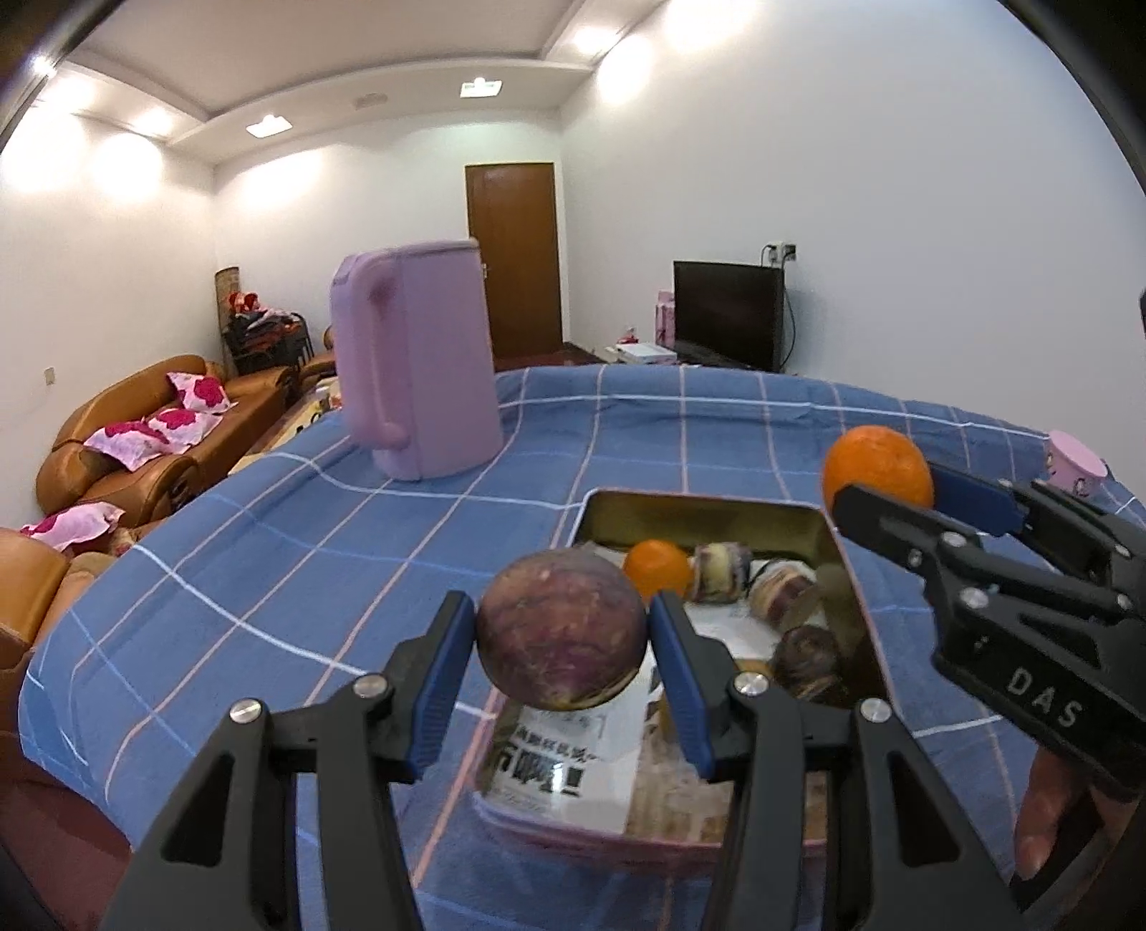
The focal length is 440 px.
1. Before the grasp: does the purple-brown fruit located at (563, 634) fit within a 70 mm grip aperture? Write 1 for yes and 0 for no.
1
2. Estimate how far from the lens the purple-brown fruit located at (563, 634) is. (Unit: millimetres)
102 mm
